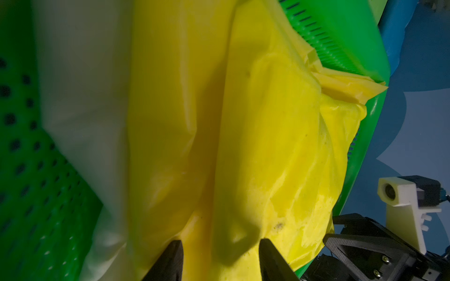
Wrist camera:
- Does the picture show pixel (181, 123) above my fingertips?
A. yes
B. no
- A
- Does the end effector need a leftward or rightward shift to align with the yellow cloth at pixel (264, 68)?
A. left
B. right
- B
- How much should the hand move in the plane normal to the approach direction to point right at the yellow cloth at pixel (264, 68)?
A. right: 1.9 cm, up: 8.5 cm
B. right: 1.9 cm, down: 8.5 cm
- A
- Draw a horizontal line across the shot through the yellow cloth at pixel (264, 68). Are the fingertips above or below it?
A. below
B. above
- A
